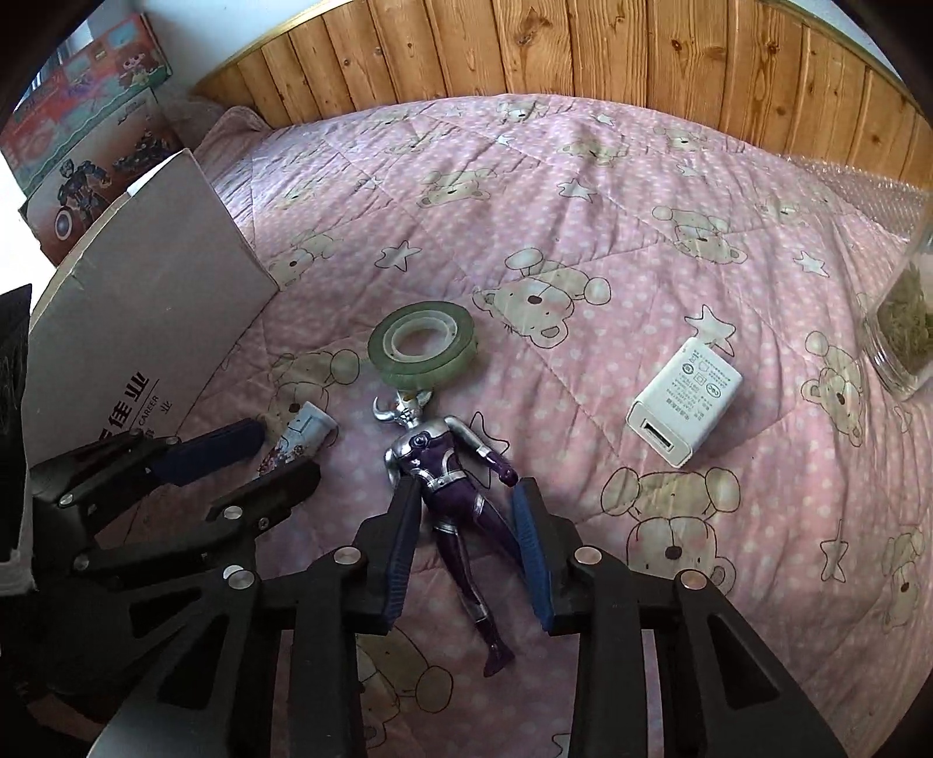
<question>Determine whether the green tape roll @ (400, 369) is narrower than 2.1 cm. True or false?</question>
<answer>False</answer>
<question>What's the length of the vector from the white charger @ (685, 401) to the purple figurine @ (425, 451) in cm? Just the number.</question>
<answer>9.6</answer>
<question>Find the depth of the white charger @ (685, 401). [cm] Just the number.</question>
<answer>11.1</answer>
